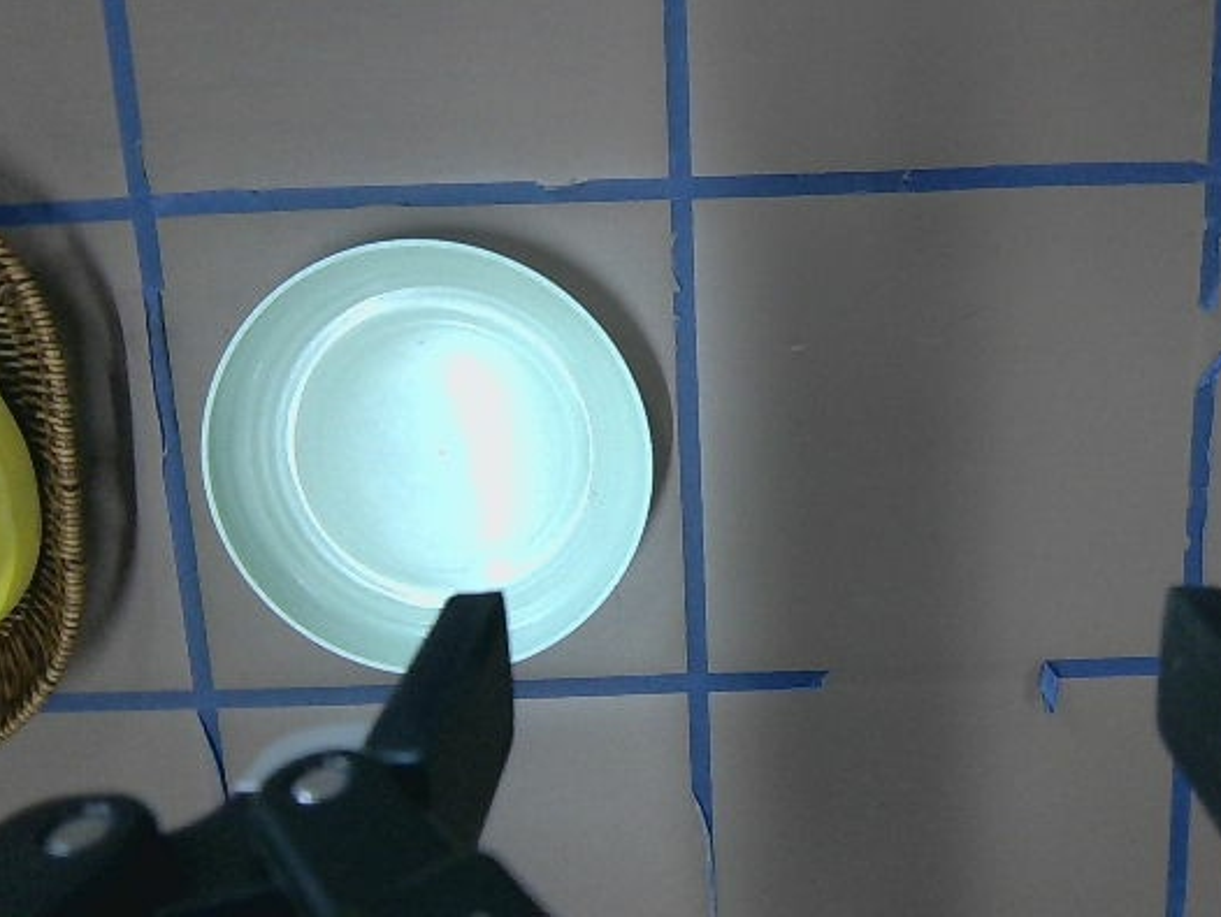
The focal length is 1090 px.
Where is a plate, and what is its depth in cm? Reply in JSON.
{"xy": [428, 423], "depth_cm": 49.6}
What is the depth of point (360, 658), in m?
0.504
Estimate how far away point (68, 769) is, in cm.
53.2
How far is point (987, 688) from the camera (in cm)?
53.0
